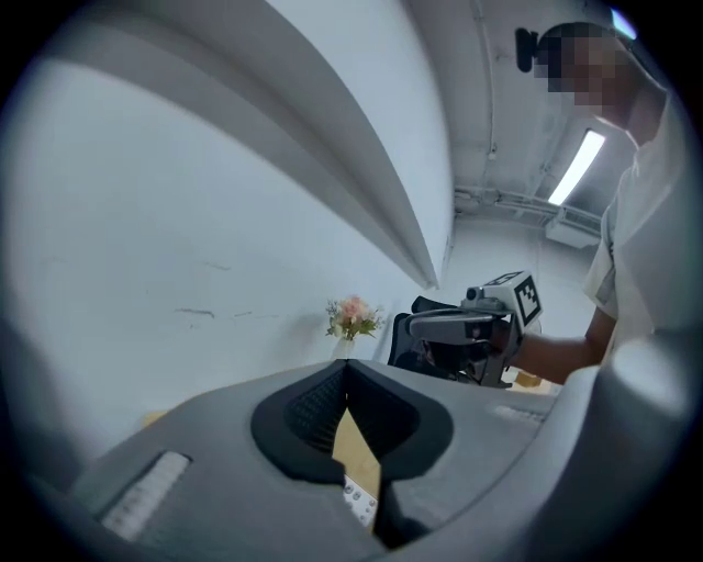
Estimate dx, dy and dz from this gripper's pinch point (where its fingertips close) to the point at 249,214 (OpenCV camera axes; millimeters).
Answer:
(-223, -194, 202)

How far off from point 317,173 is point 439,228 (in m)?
1.25

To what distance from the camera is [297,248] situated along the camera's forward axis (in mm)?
433

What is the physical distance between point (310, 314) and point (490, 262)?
9.905 ft

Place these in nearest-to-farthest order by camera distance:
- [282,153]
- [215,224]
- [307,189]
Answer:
[215,224], [282,153], [307,189]

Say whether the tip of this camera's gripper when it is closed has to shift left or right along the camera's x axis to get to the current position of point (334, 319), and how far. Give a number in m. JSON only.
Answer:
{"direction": "left", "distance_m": 0.052}

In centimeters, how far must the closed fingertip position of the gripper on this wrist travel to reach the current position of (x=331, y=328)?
38.1

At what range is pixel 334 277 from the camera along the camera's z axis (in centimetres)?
58.3

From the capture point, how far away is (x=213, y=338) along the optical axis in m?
0.29

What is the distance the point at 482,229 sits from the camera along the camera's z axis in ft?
7.78

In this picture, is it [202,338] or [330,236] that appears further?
[330,236]

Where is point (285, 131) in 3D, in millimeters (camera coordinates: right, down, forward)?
(-158, -362, 308)

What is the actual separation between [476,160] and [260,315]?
2.53 m

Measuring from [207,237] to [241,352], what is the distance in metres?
0.28

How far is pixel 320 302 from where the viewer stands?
549 mm

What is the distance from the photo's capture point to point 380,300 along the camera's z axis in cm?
95.3

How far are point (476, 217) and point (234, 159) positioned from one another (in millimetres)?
3392

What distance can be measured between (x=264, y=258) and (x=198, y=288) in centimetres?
15.7

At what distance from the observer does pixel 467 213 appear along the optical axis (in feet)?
8.08

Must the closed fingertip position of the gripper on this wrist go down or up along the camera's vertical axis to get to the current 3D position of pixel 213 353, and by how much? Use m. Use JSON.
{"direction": "down", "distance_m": 0.113}

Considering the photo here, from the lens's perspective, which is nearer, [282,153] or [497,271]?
[282,153]

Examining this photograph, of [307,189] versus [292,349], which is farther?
[292,349]

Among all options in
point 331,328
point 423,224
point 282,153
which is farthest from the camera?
point 423,224

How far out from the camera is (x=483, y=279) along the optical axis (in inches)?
89.81

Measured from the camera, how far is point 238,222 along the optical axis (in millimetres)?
297

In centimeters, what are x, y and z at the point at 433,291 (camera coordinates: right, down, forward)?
(136.0, 19.2, 254.4)

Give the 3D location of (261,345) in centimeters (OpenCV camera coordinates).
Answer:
(-23.5, 17.5, 39.5)
